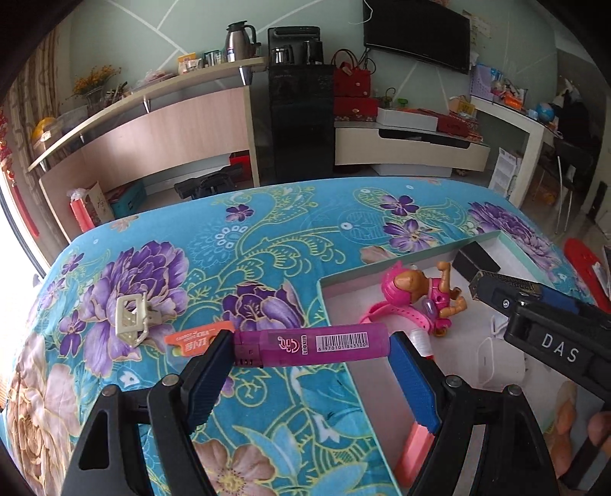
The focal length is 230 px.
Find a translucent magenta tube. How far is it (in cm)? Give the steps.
Position in the image: (357, 342)
Edges: (310, 327), (313, 364)
Size in pixels = √((313 − 310)² + (364 − 327)²) = 37 px
Actual size ≈ 1.8 cm
Depth = focal length × actual size / size in pixels = 230 × 1.8 / 37 = 11.2 cm
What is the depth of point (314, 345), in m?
0.109
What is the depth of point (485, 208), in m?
0.346
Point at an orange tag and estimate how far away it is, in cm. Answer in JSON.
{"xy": [194, 342], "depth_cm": 17.8}
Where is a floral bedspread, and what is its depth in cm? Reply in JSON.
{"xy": [244, 259], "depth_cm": 27.1}
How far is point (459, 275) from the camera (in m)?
0.241
